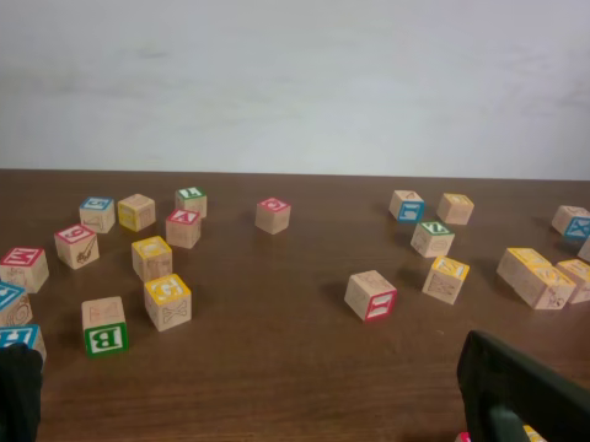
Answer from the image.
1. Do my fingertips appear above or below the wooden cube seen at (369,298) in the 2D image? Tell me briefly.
The fingertips appear below the wooden cube seen at (369,298) in the 2D image.
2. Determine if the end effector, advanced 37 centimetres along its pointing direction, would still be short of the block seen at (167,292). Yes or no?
no
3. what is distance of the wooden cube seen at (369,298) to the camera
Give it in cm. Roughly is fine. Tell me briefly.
35 centimetres or so.
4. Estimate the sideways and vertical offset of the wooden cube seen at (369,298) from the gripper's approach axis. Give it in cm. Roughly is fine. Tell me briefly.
Go 11 centimetres right and 14 centimetres down.
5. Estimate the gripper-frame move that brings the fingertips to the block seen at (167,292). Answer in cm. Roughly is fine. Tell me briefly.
Move 6 centimetres left, 13 centimetres down and 20 centimetres forward.
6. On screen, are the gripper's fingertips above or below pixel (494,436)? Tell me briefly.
In the image, the gripper's fingertips are above pixel (494,436).
